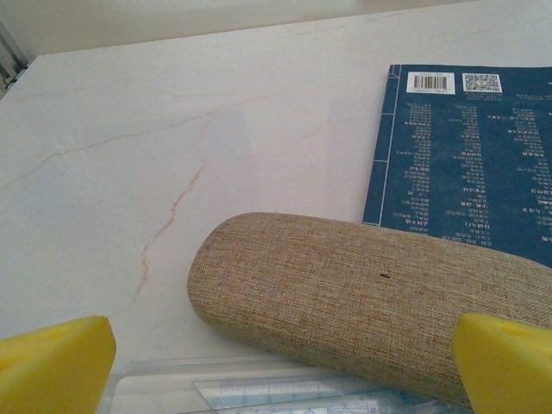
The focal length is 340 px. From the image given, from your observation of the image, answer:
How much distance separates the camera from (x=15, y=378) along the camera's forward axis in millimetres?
63

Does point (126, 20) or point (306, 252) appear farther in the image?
point (126, 20)

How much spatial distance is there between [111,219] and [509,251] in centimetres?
21.9

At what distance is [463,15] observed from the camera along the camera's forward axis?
0.350 metres

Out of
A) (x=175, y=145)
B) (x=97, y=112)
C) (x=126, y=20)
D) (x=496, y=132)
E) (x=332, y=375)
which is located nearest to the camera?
(x=332, y=375)

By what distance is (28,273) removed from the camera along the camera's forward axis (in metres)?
0.190

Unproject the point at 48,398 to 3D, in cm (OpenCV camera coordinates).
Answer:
(-4.8, 4.1, 7.1)

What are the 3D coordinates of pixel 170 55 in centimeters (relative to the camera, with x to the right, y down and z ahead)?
(-11.1, -15.6, 35.2)

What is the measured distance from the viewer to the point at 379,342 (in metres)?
0.114

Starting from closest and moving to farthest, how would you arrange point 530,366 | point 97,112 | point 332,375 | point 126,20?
point 530,366 → point 332,375 → point 97,112 → point 126,20

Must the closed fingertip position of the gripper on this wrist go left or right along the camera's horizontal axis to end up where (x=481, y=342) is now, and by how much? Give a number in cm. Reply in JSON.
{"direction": "right", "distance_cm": 4.8}

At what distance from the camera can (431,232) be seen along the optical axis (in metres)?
0.170

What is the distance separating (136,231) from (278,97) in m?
0.157

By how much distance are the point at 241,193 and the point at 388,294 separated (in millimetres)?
118

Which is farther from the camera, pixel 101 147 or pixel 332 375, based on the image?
pixel 101 147

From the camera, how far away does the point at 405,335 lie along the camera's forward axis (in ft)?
0.372

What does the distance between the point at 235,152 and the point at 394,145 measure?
10.7cm

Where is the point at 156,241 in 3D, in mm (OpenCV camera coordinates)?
(-69, 21, 195)

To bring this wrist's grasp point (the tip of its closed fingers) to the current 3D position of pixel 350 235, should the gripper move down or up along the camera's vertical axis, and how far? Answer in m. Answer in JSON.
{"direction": "up", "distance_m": 0.022}

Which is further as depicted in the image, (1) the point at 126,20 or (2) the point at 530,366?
(1) the point at 126,20

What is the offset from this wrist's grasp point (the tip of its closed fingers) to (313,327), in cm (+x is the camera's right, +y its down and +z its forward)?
(1.1, 0.9, 2.7)

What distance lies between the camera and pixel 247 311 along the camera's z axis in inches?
5.08

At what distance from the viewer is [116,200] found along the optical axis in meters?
0.221

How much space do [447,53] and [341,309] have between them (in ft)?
0.917

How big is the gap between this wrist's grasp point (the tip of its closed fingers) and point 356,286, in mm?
43

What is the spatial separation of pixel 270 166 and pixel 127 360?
0.452 ft

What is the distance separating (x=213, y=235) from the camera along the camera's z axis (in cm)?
15.9
